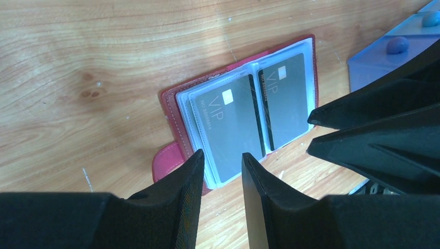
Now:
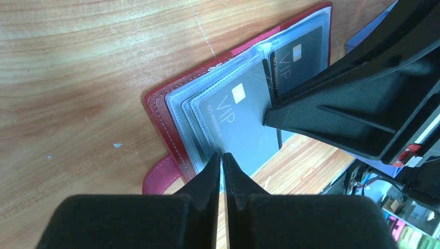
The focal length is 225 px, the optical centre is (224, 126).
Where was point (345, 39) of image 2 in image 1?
[347, 57]
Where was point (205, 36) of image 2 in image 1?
[230, 47]
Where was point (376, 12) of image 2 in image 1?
[374, 35]
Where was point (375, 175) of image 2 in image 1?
hidden
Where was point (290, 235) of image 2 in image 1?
on the gripper
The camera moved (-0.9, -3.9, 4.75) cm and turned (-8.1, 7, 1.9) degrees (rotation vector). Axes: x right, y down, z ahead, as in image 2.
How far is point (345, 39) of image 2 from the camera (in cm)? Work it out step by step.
Match in image 1: (347, 57)
Lens distortion: small
Without the rotation = (347, 57) rotated by (8.1, -7, -1.9) degrees = (316, 22)
Shift in x = 316 − 345 = -29 px
Pixels from centre = 316 − 224 = 92 px
Depth = (focal length × move right − pixels from centre × move ahead) / shift = (225 × (-0.9) − 92 × 4.75) / (-29) = (-202.5 − 437) / (-29) = -639.5 / (-29) = 22.1 cm
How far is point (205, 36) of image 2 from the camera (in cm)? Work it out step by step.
Match in image 1: (230, 47)
Lens distortion: small
Without the rotation = (230, 47) rotated by (8.1, -7, -1.9) degrees = (199, 9)
Shift in y = 9 − 36 = -27 px
Pixels from centre = 9 − 126 = -117 px
Depth = (focal length × move down − pixels from centre × move ahead) / shift = (225 × (-3.9) − (-117) × 4.75) / (-27) = (-877.5 − (-555.75)) / (-27) = -321.75 / (-27) = 11.9 cm
